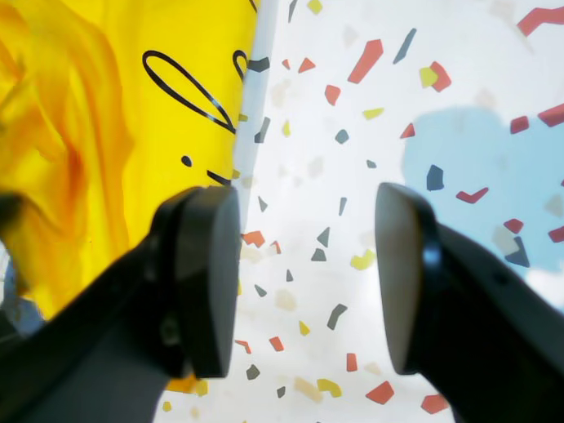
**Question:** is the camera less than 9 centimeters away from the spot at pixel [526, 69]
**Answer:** no

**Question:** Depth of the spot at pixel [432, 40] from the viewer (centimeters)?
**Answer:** 17.8 centimeters

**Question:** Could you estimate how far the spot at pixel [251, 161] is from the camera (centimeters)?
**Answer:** 23.4 centimeters

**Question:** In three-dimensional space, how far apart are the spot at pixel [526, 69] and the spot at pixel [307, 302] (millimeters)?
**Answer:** 137 millimeters

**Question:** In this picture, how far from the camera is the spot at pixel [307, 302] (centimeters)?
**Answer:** 22.0 centimeters

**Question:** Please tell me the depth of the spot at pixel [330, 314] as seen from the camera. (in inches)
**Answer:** 8.4 inches

